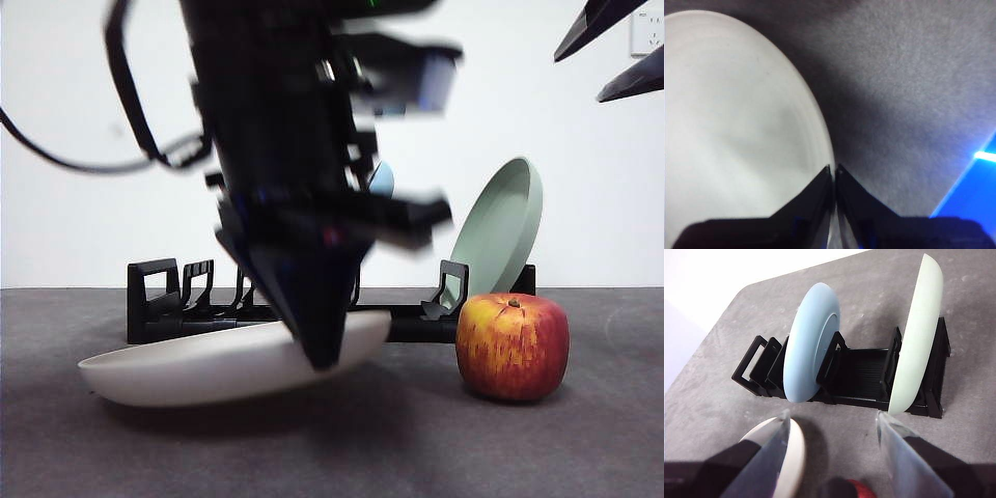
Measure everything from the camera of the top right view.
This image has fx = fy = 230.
[request] What's the as-the-crow-flies distance from point [857, 78] to the yellow plate seen at [732, 129]? Reply in plain English.
[reply] The distance from point [857, 78] to the yellow plate seen at [732, 129] is 10.2cm.
[request] When you look at this picture and think about how far things are from the camera, which would you say is nearer, point [941, 77] or the yellow plate seen at [732, 129]? Reply in plain English.
[reply] Comparing point [941, 77] and the yellow plate seen at [732, 129], the smaller distance from the camera belongs to point [941, 77].
[request] depth of point [844, 99]
Reply in plain English.
[reply] Point [844, 99] has a depth from the camera of 17.1cm.
[request] What is the depth value of point [857, 78]? Reply in plain English.
[reply] Point [857, 78] is at a depth of 16.8cm.
[request] Report the depth value at point [891, 201]. Reply in plain English.
[reply] Point [891, 201] is at a depth of 17.0cm.
[request] How far do you reckon point [844, 99] is from point [891, 201]? Reply in plain English.
[reply] distance from point [844, 99] to point [891, 201] is roughly 8.1cm
[request] How far is point [718, 32] from where the picture was taken? Reply in plain English.
[reply] Point [718, 32] is at a depth of 16.2cm.
